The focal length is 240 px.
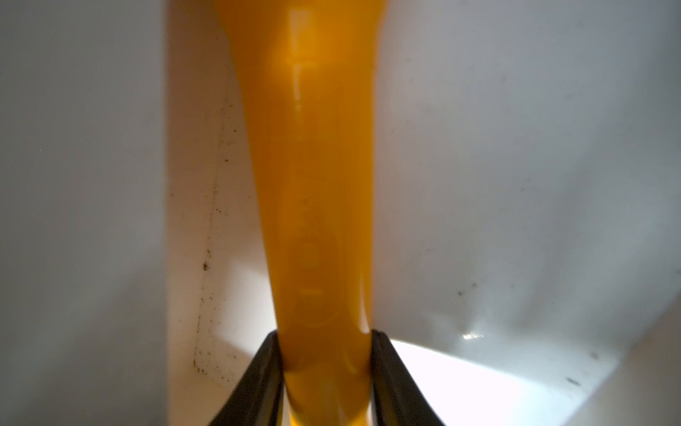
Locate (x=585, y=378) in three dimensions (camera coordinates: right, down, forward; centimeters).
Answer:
(9.2, 5.7, 8.5)

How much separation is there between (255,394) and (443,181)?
0.081 metres

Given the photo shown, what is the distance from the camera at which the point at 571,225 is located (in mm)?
74

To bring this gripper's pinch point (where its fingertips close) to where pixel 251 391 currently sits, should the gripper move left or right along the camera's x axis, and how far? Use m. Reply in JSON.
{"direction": "left", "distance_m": 0.021}

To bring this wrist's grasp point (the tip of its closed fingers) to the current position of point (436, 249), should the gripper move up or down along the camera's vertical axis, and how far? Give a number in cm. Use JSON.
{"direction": "up", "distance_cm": 3.6}

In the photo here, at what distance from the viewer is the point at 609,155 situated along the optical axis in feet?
0.219

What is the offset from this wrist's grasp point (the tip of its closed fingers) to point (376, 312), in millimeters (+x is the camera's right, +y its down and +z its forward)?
(20, -7, 14)

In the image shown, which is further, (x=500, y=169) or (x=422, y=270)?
(x=422, y=270)

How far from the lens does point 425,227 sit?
3.57 inches

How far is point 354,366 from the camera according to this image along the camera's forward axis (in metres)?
0.075

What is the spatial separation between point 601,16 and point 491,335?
9.8cm

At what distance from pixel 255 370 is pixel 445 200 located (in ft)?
0.259

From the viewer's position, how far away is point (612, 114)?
0.212ft

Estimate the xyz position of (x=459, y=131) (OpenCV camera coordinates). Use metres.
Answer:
(0.041, -0.023, 0.076)

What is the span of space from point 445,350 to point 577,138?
85 mm

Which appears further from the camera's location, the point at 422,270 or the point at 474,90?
the point at 422,270

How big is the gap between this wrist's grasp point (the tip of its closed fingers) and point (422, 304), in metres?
0.041

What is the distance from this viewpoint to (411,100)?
0.078m

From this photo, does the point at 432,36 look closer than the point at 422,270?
Yes

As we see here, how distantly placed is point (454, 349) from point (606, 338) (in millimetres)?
47

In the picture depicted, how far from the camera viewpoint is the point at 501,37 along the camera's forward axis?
6.7 cm

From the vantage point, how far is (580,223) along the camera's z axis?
0.073 metres

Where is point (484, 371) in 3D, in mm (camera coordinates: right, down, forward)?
(64, 62, 98)

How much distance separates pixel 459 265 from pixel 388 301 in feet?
0.110

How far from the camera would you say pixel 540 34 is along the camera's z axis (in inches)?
2.56
